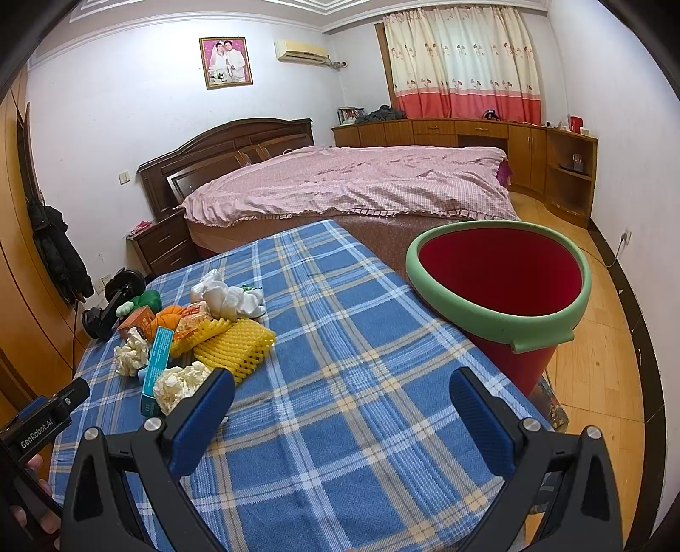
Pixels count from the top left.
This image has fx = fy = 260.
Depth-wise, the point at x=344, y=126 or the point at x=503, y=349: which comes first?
the point at x=503, y=349
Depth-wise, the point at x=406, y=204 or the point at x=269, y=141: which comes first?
the point at x=406, y=204
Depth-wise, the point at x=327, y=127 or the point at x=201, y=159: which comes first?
the point at x=201, y=159
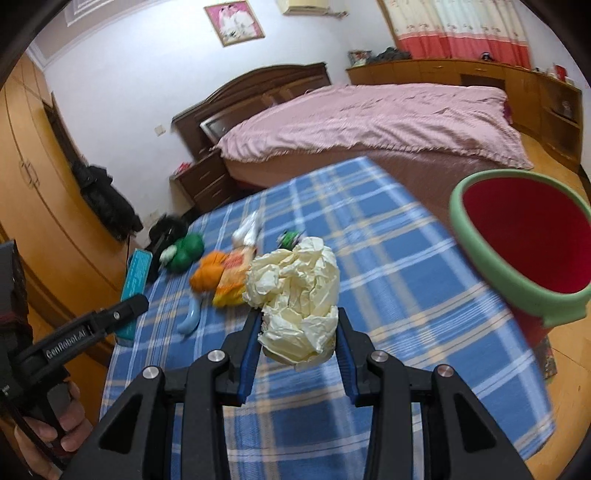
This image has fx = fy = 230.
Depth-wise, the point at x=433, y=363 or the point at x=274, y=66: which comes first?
the point at x=433, y=363
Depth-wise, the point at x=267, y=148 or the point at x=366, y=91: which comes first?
the point at x=267, y=148
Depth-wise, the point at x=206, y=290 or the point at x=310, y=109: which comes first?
the point at x=206, y=290
